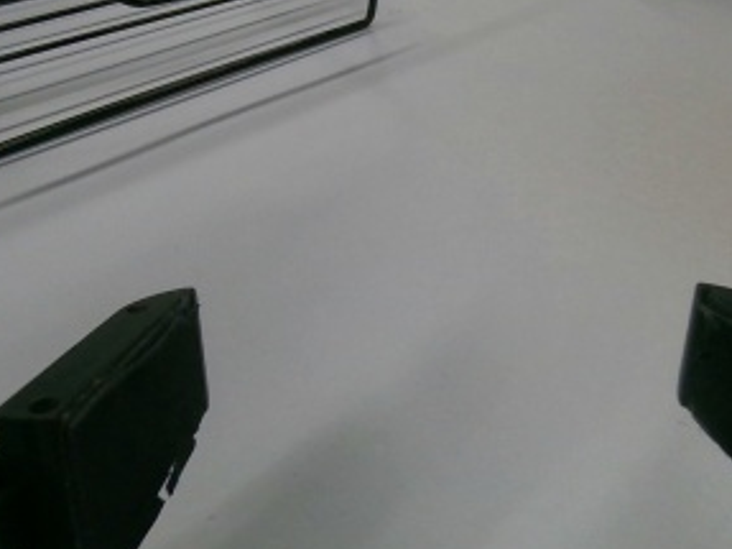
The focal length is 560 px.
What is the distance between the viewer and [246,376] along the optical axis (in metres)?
0.155

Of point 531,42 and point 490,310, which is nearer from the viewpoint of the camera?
point 490,310

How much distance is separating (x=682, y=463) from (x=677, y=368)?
0.031m

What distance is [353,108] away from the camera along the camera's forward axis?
0.238 metres

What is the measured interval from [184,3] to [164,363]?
0.846 feet

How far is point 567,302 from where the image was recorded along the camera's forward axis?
0.590 feet

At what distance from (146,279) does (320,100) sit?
111 millimetres

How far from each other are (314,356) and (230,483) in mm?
41

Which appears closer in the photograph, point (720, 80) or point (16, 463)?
point (16, 463)

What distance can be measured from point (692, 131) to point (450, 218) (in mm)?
136

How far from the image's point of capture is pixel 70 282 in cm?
17.1

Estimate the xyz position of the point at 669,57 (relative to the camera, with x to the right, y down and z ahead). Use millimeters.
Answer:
(163, -116, 290)

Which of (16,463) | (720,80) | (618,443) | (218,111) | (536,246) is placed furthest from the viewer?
(720,80)

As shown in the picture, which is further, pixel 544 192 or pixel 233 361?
pixel 544 192

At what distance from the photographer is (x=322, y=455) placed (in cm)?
14.3

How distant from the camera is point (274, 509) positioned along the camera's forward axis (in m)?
0.134

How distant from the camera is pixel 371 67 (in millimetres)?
259

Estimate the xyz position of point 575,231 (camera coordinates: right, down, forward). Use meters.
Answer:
(0.077, -0.016, 0.201)

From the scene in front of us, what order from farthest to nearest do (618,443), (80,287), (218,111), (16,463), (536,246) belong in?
1. (218,111)
2. (536,246)
3. (80,287)
4. (618,443)
5. (16,463)

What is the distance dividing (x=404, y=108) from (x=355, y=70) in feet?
0.114

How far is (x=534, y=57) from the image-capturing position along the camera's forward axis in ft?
0.912

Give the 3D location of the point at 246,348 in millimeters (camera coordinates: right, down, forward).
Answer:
(-34, 21, 161)

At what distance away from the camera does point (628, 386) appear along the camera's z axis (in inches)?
6.37
